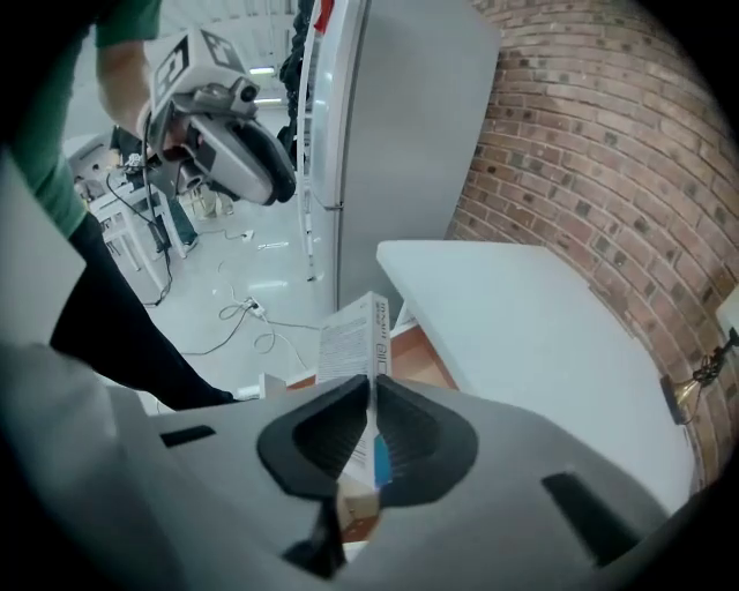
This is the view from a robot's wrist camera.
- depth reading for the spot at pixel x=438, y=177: 534 millimetres
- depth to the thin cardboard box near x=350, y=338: 136 millimetres
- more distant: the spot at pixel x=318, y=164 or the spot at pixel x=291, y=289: the spot at pixel x=291, y=289
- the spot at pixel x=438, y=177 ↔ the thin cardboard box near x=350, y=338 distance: 645 millimetres
